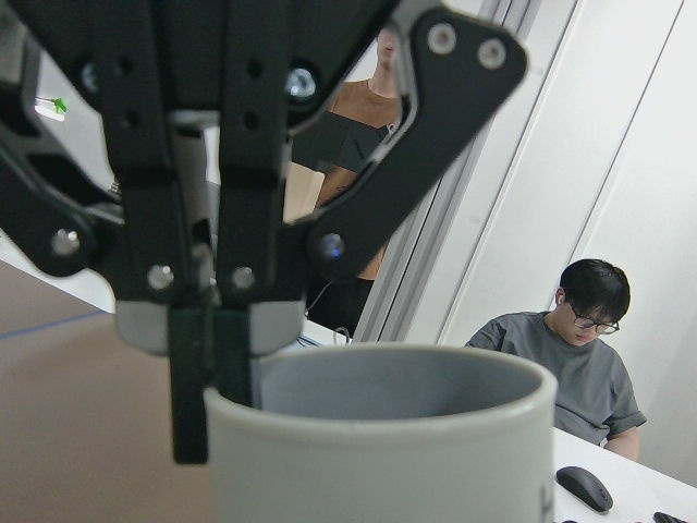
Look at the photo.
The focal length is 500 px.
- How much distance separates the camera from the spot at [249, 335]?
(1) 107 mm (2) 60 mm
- 1
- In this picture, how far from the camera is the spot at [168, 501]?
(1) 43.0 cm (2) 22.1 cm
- 1
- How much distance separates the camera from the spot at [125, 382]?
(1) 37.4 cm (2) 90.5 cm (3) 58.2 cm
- 3
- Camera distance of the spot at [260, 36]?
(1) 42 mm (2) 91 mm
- 2
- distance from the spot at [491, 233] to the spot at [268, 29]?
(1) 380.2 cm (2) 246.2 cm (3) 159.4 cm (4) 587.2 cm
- 2
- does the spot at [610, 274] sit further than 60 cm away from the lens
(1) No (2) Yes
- 2
